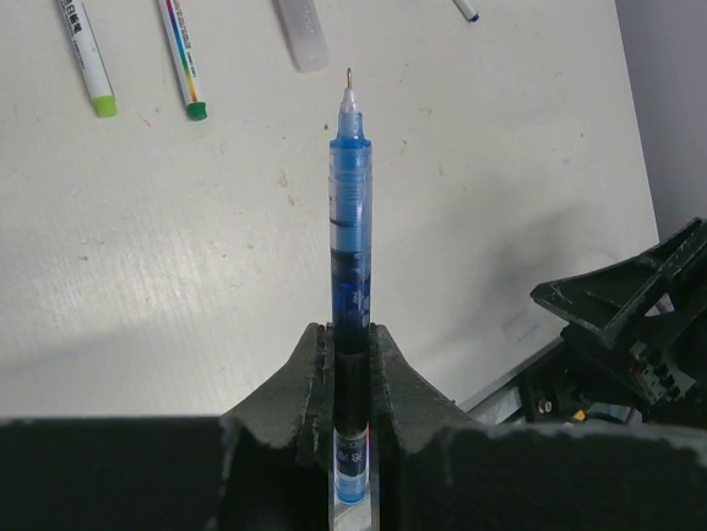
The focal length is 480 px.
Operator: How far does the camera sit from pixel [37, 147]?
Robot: 225 mm
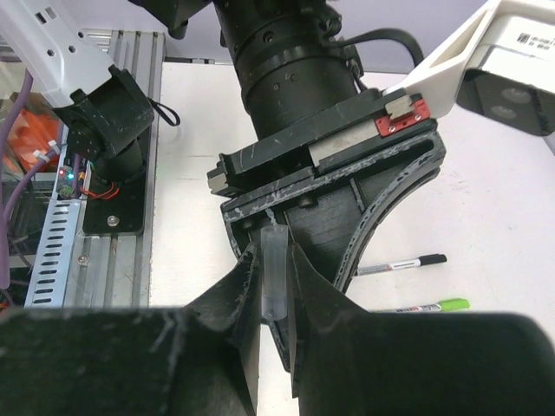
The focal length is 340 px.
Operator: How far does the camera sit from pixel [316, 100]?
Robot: 152 mm
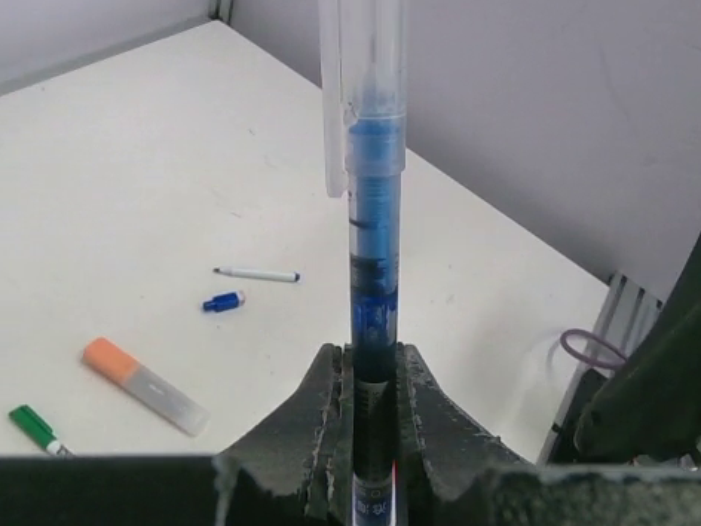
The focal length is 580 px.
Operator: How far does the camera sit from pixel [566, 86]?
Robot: 725 mm
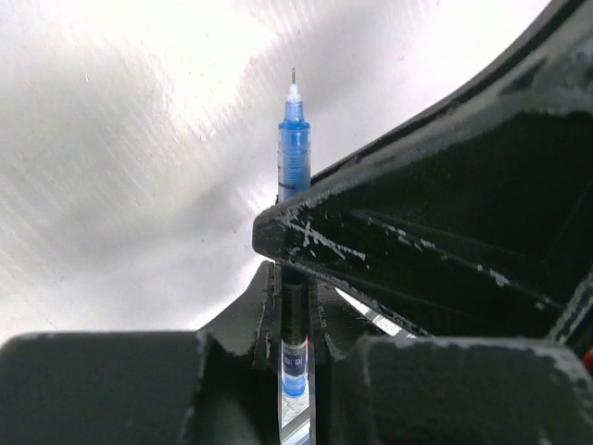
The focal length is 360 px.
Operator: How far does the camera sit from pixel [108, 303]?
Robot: 155 mm
